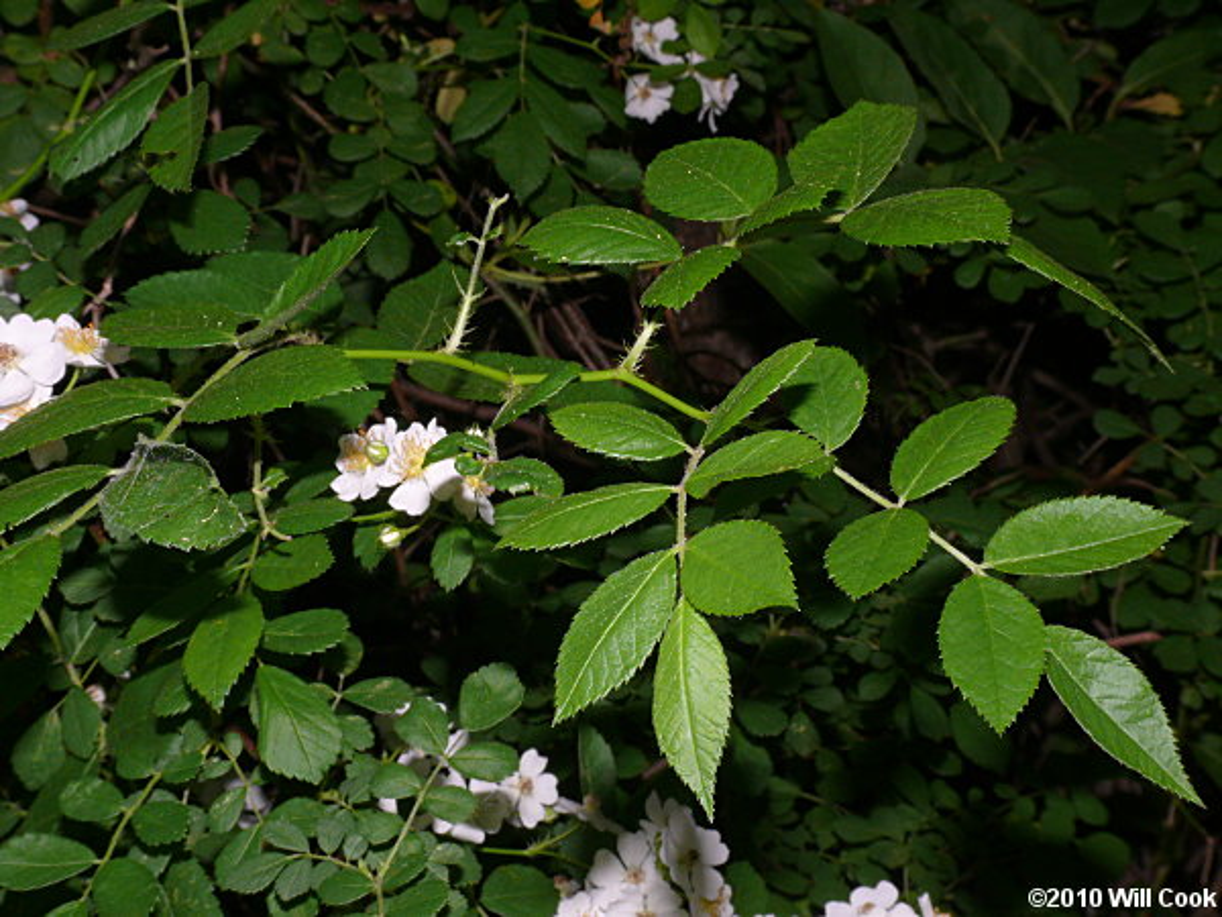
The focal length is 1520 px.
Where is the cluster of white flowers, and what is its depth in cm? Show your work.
Location: (489, 795)
Edges: (379, 799), (559, 797)
Span in the image = √((559 − 379)² + (799 − 797)²) = 180 px
Physical span ≈ 4.8 cm
Depth = focal length × physical span ÷ span in the image = 1520 × 4.8 ÷ 180 = 40.5 cm
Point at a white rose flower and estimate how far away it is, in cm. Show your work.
Location: (416, 471)
Edges: (416, 514), (418, 424)
Span in the image = √((418 − 416)² + (514 − 424)²) = 90 px
Physical span ≈ 2.0 cm
Depth = focal length × physical span ÷ span in the image = 1520 × 2.0 ÷ 90 = 33.8 cm
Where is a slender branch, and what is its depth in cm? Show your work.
Location: (532, 378)
Edges: (349, 349), (707, 414)
Span in the image = √((707 − 349)² + (414 − 349)²) = 364 px
Physical span ≈ 7.0 cm
Depth = focal length × physical span ÷ span in the image = 1520 × 7.0 ÷ 364 = 29.2 cm
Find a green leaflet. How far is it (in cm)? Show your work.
Location: (693, 702)
Edges: (685, 602), (709, 818)
Span in the image = √((709 − 685)² + (818 − 602)²) = 217 px
Physical span ≈ 3.6 cm
Depth = focal length × physical span ÷ span in the image = 1520 × 3.6 ÷ 217 = 25.2 cm
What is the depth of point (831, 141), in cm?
29.1
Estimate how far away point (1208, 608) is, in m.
0.534
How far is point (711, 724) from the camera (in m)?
0.246
